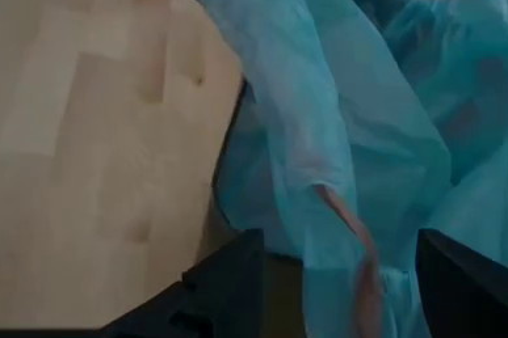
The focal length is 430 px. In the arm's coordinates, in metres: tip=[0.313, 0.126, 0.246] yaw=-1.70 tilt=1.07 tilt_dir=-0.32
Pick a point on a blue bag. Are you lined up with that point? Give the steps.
Blue bag: pixel (378, 134)
Where the gripper would land if it went straight down: below the image
Error right in the image: about 0.031 m
Error up in the image: about 0.067 m
Image right, in the arm's axes = (cos(yaw), sin(yaw)) = (cos(-1.70), sin(-1.70)) = (-0.129, -0.992)
Image up, in the arm's axes = (-sin(yaw), cos(yaw)) = (0.992, -0.129)
Move = error right * image right + error up * image up = 0.031 * (-0.129, -0.992) + 0.067 * (0.992, -0.129) = (0.062, -0.039) m
Target = tip + move = (0.313, 0.126) + (0.062, -0.039) = (0.375, 0.087) m
Distance to move = sqrt(0.062^2 + (-0.039)^2) = 0.073 m
Lined up (within 0.02 m)? 0.073 >= 0.02, so no
